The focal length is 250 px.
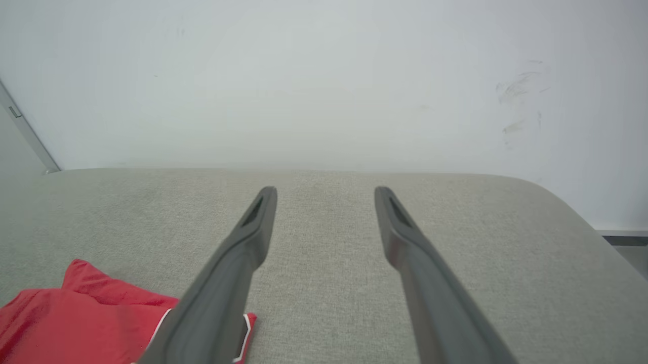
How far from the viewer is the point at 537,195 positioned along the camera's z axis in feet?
1.284

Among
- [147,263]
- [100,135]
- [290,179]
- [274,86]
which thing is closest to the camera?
[147,263]

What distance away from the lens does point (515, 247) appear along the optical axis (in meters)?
0.289

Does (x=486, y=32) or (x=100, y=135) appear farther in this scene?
(x=100, y=135)

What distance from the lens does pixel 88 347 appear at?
0.186 metres

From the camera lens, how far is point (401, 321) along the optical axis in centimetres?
22.3

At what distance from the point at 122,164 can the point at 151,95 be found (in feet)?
0.982

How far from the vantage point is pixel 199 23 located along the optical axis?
1.756 feet

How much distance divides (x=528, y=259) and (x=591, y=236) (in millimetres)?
126

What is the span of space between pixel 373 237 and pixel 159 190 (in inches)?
14.82

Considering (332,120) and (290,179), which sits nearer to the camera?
(290,179)

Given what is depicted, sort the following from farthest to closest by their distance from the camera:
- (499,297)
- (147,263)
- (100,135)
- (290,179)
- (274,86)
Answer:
(100,135) > (274,86) > (290,179) > (147,263) > (499,297)

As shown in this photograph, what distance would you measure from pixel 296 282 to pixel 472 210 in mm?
265

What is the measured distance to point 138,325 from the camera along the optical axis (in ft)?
0.679

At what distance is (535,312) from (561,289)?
0.160 feet

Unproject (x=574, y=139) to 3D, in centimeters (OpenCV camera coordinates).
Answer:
(58.4, -9.3, 55.1)

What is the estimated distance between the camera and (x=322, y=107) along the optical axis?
598 mm

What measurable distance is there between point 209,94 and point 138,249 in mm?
436

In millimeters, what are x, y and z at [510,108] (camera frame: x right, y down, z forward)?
(415, -157, 538)

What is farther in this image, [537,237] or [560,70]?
[560,70]

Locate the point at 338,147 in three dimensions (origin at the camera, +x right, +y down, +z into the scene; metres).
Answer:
(0.041, -0.084, 0.649)

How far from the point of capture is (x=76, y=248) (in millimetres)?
317

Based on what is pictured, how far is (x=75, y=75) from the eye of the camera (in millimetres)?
643
